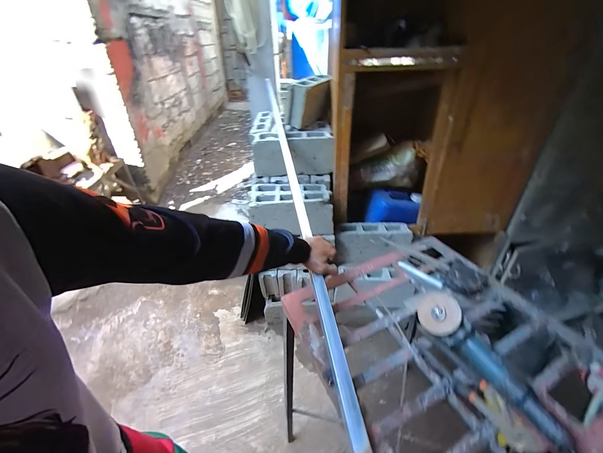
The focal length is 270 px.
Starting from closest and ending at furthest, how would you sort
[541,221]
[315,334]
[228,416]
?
[315,334] < [228,416] < [541,221]

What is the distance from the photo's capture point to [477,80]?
1.119m

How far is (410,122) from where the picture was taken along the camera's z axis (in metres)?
1.376

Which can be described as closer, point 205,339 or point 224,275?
point 224,275

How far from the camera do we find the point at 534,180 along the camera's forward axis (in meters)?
1.338

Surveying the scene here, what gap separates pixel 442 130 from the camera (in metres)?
1.273

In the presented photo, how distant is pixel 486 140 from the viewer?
125.6 centimetres

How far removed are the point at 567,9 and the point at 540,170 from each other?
641 mm

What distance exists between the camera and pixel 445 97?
115.9cm

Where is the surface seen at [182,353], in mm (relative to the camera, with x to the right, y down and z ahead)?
(-675, 717, 1541)

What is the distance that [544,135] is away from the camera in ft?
4.138

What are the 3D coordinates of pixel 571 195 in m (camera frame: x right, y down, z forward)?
(1.366, -0.159, 1.367)

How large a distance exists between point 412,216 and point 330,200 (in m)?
0.530

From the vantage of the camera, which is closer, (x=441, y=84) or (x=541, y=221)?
(x=441, y=84)

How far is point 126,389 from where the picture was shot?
1.389 meters

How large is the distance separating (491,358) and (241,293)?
1.567 m

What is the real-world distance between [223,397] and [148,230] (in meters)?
1.335

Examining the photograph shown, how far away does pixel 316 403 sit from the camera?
1.263 metres

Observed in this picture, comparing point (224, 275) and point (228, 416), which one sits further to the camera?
point (228, 416)

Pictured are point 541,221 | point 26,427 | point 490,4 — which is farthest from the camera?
point 541,221

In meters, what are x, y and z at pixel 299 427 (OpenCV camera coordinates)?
(-0.010, 0.900, 1.220)

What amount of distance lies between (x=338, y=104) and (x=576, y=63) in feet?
3.233

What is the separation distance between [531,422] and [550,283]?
5.242 feet
